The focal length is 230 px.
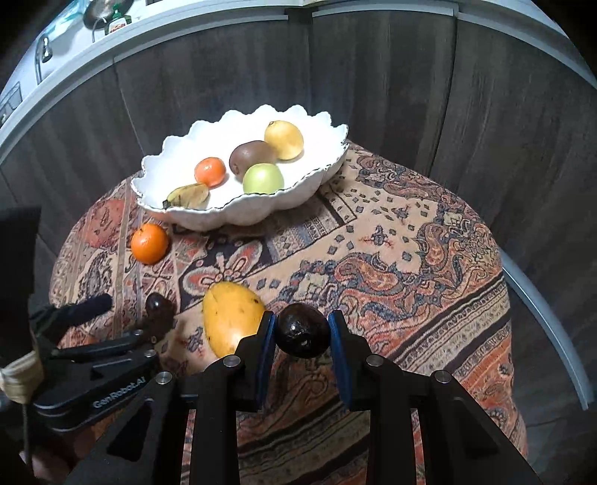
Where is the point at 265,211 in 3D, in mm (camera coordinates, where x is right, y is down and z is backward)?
(-32, -40, -202)

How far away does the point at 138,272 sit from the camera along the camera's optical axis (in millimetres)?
215

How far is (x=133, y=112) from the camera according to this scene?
317 millimetres

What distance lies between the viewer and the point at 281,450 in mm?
115

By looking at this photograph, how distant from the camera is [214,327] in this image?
145 millimetres

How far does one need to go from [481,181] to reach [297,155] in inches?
11.12

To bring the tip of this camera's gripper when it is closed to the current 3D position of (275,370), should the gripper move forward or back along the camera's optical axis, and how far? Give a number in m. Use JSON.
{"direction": "forward", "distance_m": 0.025}

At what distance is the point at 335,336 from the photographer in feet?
0.312

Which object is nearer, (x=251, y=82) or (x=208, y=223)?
(x=208, y=223)

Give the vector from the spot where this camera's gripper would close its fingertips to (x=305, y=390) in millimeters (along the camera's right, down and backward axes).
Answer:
(1, 59, -15)

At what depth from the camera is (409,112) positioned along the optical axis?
300 mm

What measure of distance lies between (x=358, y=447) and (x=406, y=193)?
0.932 ft

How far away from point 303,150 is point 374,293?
23.8 cm

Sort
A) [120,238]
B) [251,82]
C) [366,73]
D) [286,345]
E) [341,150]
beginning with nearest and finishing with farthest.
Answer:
[286,345] < [341,150] < [120,238] < [366,73] < [251,82]

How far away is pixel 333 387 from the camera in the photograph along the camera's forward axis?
0.144 meters

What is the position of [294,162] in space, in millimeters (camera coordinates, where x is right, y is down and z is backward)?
(-10, -136, -315)

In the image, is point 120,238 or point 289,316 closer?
point 289,316

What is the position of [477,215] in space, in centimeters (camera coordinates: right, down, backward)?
(22.7, -5.3, -23.1)

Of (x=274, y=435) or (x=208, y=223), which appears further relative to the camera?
(x=208, y=223)

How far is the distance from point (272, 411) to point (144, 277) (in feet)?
0.636

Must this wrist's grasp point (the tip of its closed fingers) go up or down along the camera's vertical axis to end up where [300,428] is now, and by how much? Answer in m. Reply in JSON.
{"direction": "down", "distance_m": 0.081}

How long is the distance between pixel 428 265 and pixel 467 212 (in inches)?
4.65

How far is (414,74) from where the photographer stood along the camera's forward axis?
243 millimetres

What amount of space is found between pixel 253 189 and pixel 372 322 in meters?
0.174

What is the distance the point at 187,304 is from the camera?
0.194m

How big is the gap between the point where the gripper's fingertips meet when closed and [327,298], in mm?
63

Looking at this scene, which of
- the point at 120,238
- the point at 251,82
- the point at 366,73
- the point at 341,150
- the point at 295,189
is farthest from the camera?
the point at 251,82
